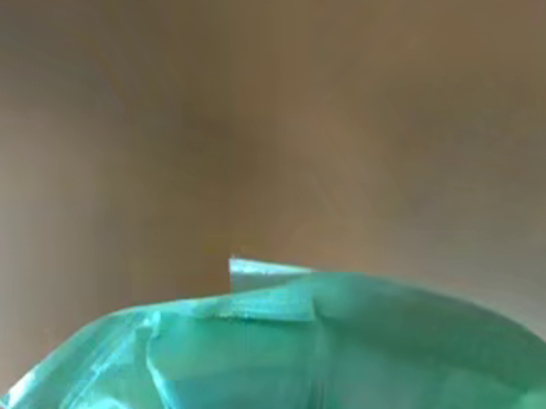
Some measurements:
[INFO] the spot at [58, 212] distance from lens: 13.6 centimeters
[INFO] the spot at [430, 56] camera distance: 13.2 centimeters
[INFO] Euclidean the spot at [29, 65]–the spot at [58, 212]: 3.5 centimeters
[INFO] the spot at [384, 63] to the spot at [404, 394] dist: 8.8 centimeters
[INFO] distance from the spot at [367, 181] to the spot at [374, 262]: 2.1 centimeters
